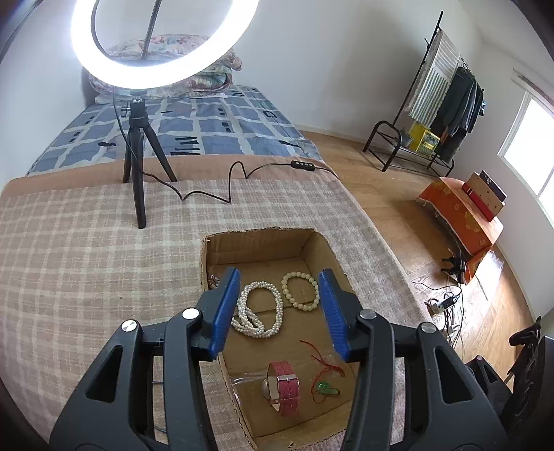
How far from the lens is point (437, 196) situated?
125.0 centimetres

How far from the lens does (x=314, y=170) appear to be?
1.883ft

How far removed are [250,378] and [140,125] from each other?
374 millimetres

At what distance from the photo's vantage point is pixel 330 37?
1.146 meters

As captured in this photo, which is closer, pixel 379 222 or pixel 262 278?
pixel 262 278

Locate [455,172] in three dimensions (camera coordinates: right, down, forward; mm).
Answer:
(2414, -626, 2105)

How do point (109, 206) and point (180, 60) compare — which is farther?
point (109, 206)

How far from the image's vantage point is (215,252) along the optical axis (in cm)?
27.4

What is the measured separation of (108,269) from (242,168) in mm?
357

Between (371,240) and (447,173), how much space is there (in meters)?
2.794

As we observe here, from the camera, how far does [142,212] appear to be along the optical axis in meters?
0.302

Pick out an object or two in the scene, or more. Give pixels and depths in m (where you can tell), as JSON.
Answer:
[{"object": "cream bead bracelet", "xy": [300, 290]}, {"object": "black tripod", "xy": [139, 167], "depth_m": 0.274}, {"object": "red-strap watch", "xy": [284, 387], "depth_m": 0.150}, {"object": "white pearl necklace", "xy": [258, 311]}, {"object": "open cardboard box", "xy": [255, 239], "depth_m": 0.284}, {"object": "bed", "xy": [194, 128], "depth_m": 0.622}]

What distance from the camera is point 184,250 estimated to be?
0.974ft

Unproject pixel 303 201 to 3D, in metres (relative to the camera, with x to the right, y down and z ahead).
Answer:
(0.056, -0.038, 0.461)

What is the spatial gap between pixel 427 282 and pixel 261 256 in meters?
0.989

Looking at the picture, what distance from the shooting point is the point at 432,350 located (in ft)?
0.158

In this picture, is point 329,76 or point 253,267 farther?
point 329,76

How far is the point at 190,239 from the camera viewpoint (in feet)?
1.031
